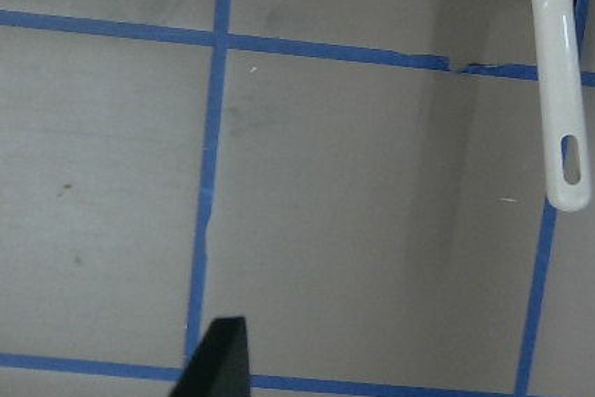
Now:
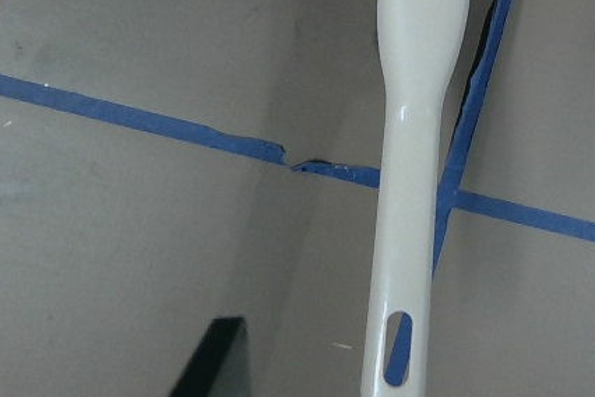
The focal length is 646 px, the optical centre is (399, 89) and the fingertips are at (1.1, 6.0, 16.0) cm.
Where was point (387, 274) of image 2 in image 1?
[554, 113]
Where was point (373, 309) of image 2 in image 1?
[549, 137]
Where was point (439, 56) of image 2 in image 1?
out of view
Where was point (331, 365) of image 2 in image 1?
[501, 216]
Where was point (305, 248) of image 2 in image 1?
[472, 129]
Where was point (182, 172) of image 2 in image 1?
[379, 87]
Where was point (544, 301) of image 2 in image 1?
out of view
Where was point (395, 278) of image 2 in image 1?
[561, 115]
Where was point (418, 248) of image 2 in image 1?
[572, 93]
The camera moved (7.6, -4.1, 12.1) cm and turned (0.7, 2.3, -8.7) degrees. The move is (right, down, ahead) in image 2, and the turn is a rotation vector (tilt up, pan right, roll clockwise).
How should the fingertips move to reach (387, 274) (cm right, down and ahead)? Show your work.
Match in image 1: (554, 113)
Lens distortion: small
Corrected for the turn = (554, 113) rotated by (-0.7, -2.3, 8.7) degrees = (521, 142)
Parallax in x = 521 - 387 = 134 px
Pixels from centre = 521 - 399 = 122 px
Depth = (focal length * move right - pixels from centre * move ahead) / parallax = (646 * 7.6 - 122 * 12.1) / 134 = (4909.6 - 1476.2) / 134 = 3433.4 / 134 = 25.6 cm
Right of the camera = (x - centre x) * depth / focal length = (387 - 399) * 25.6 / 646 = -0.5 cm
Down from the camera = (y - centre y) * depth / focal length = (274 - 89) * 25.6 / 646 = 7.3 cm
Offset = (right, down, depth) - fingertips = (-0.5, 7.3, 25.6) - (1.1, 6.0, 16.0) = (-1.6, 1.3, 9.6) cm
Is that point where the fingertips would close? no
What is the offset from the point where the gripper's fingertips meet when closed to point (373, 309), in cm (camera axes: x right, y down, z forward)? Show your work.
Match in image 1: (549, 137)
Lens distortion: small
Corrected for the turn = (549, 137) rotated by (-0.7, -2.3, 8.7) degrees = (513, 165)
Parallax in y = 165 - 309 = -144 px
Pixels from centre = 165 - 89 = 76 px
Depth = (focal length * move down - pixels from centre * move ahead) / parallax = (646 * (-4.1) - 76 * 12.1) / (-144) = (-2648.6 - 919.6) / (-144) = -3568.2 / (-144) = 24.8 cm
Right of the camera = (x - centre x) * depth / focal length = (373 - 399) * 24.8 / 646 = -1.0 cm
Down from the camera = (y - centre y) * depth / focal length = (309 - 89) * 24.8 / 646 = 8.4 cm
Offset = (right, down, depth) - fingertips = (-1.0, 8.4, 24.8) - (1.1, 6.0, 16.0) = (-2.1, 2.4, 8.8) cm
Is that point where the fingertips would close? no
